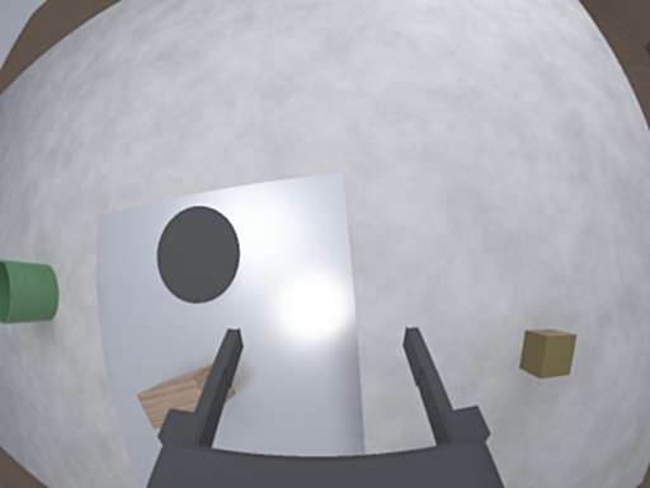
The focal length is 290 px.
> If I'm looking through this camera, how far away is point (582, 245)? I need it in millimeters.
~237 millimeters
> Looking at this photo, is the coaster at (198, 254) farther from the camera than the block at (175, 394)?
yes
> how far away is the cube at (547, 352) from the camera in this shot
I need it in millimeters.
~194 millimeters
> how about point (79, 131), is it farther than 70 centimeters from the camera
no
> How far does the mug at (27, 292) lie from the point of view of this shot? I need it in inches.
~9.3 inches
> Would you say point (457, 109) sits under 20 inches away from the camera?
yes
